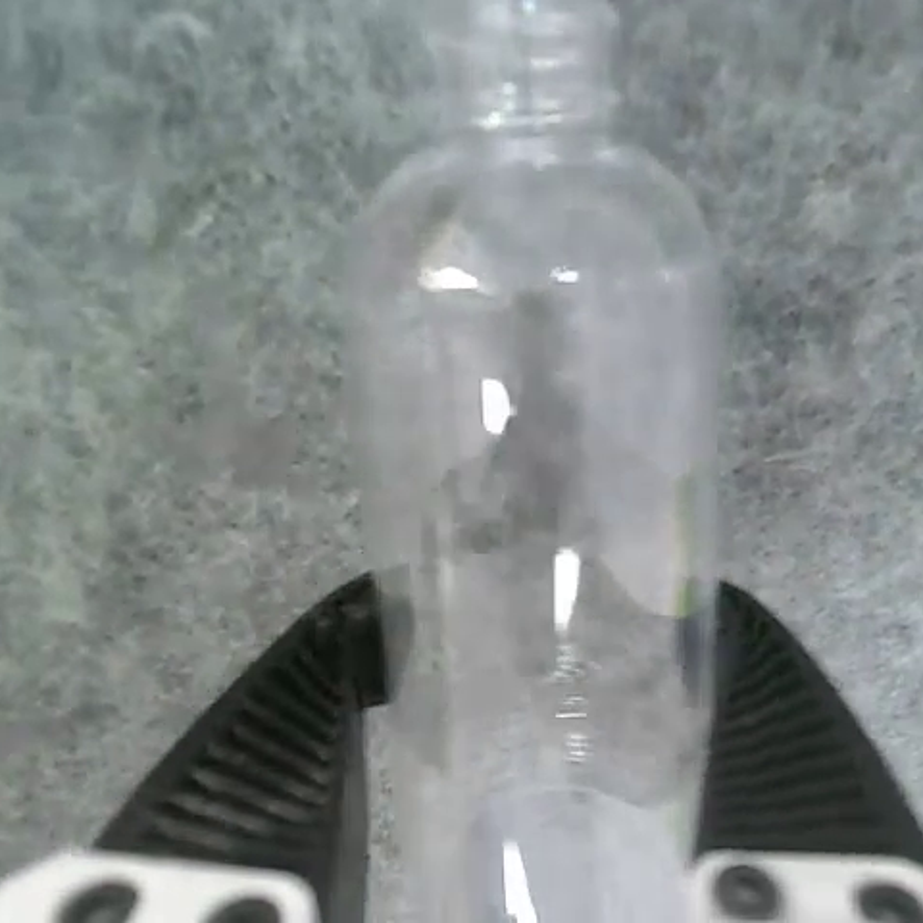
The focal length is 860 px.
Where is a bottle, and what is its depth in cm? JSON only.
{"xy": [535, 287], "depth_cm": 11.5}
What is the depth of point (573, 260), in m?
0.115
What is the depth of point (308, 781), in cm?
9.2
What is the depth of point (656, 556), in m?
0.129
